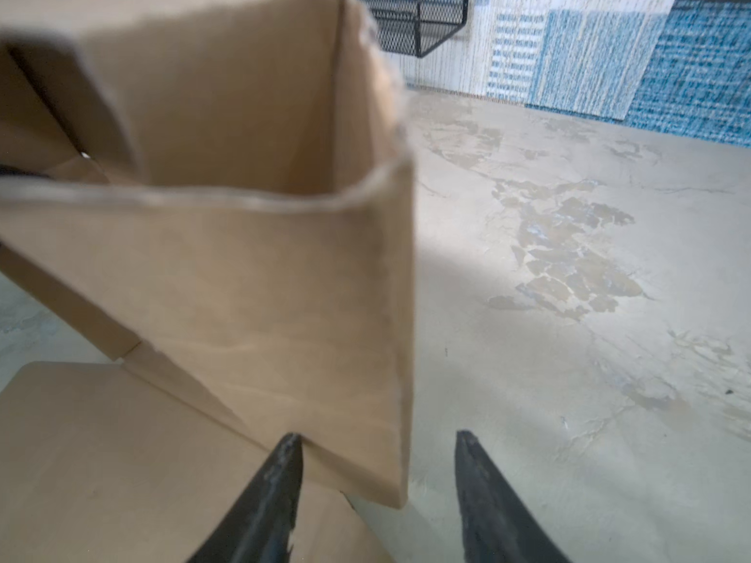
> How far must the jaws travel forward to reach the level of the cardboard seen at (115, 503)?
5 cm.
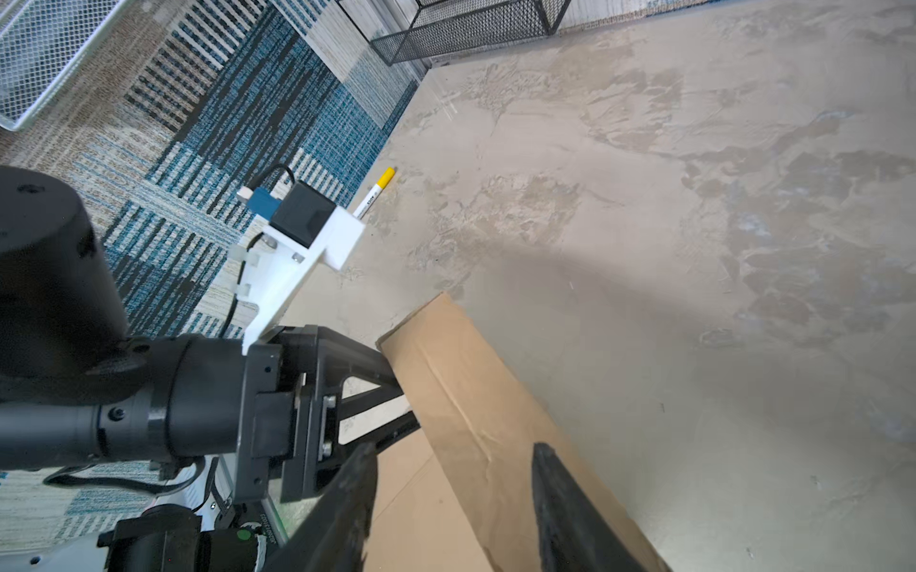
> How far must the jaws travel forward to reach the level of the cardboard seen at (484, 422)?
5 cm.
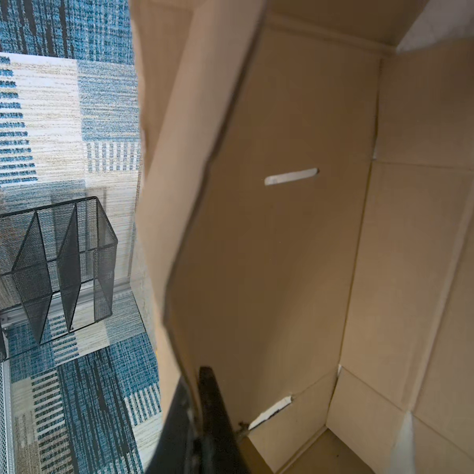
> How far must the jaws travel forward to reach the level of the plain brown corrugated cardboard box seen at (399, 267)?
8 cm.
